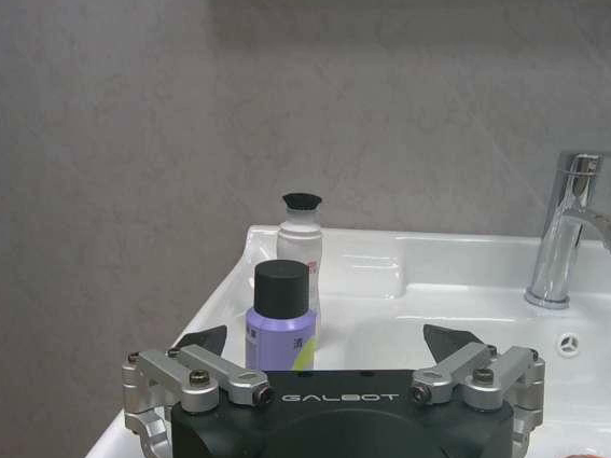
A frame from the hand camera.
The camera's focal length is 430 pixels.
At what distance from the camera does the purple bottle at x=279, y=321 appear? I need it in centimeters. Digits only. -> 24.4
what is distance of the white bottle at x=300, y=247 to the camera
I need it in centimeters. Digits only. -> 36.2
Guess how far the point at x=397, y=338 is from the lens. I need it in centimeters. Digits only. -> 48.4
